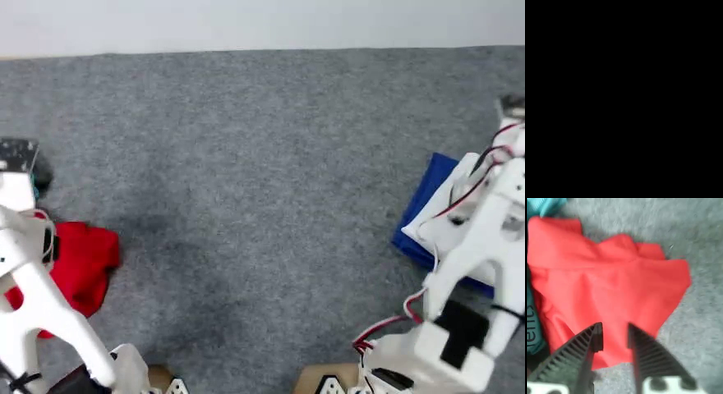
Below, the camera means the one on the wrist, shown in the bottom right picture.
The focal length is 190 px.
please estimate depth for the spot at column 572, row 308
A: 15.6 centimeters B: 9.1 centimeters
A
Camera-to-spot at column 653, row 362 range?
A: 18.2 centimeters B: 9.1 centimeters
B
How far from the camera would you say the spot at column 675, row 236 is?
A: 10.2 centimeters B: 33.1 centimeters C: 18.3 centimeters D: 59.8 centimeters
C
Is it the spot at column 677, row 326 or the spot at column 671, row 207 that's closer to the camera?
A: the spot at column 671, row 207 B: the spot at column 677, row 326
A
depth from camera for the spot at column 721, row 381
A: 23.2 centimeters B: 103.1 centimeters C: 11.0 centimeters D: 48.9 centimeters
A
